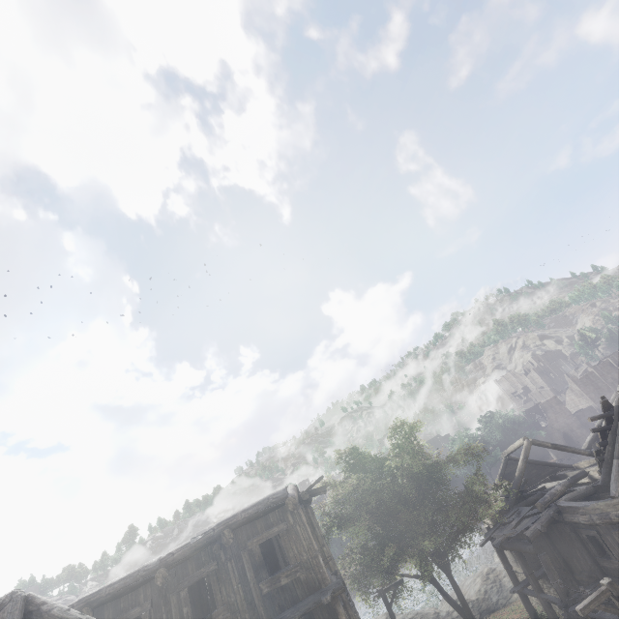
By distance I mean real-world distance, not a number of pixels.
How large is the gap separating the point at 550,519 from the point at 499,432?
5237 cm

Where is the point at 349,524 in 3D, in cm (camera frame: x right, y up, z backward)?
(248, -1331, -1914)

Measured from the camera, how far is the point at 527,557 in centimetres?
1989

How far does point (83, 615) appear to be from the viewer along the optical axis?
570cm

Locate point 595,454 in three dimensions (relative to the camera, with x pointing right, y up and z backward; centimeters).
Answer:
(1483, -750, -1606)

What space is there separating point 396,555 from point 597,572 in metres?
9.99

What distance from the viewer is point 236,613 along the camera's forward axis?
9070mm

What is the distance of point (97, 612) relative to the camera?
9258 mm

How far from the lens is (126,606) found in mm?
9320

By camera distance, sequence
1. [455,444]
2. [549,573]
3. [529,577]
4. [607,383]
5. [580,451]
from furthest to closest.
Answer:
[607,383] → [455,444] → [580,451] → [529,577] → [549,573]

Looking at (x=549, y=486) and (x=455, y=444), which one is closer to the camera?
(x=549, y=486)

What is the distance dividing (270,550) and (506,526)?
15.2 m

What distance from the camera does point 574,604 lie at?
13.7 metres

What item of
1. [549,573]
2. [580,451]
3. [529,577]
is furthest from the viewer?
[580,451]

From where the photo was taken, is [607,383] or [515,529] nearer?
[515,529]

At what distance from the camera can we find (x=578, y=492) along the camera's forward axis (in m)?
16.6

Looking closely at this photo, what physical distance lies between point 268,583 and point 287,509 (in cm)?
195

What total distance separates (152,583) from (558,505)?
1899 centimetres

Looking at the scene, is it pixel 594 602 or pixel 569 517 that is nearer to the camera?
pixel 594 602

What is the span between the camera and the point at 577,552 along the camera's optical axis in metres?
15.7

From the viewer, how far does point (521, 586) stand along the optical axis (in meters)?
17.4

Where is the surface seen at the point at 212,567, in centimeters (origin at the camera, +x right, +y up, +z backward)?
(-302, -801, -962)

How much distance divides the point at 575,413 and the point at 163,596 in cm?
7864
